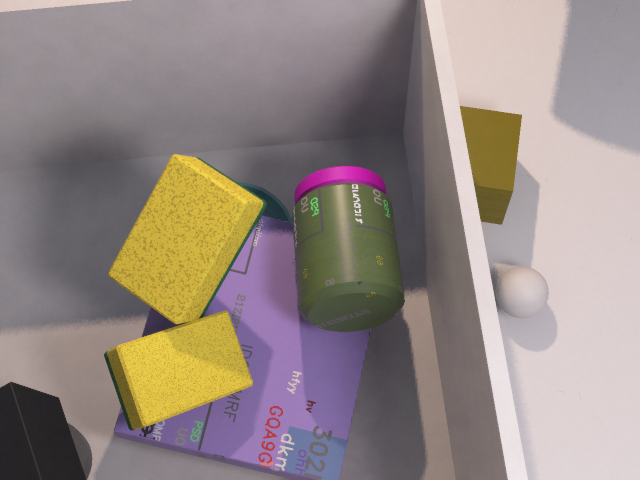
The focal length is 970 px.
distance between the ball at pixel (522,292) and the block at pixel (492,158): 4.5 in
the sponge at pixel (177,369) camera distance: 26.9 in
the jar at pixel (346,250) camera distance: 27.3 in
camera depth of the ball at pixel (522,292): 30.6 in
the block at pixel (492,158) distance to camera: 31.6 in
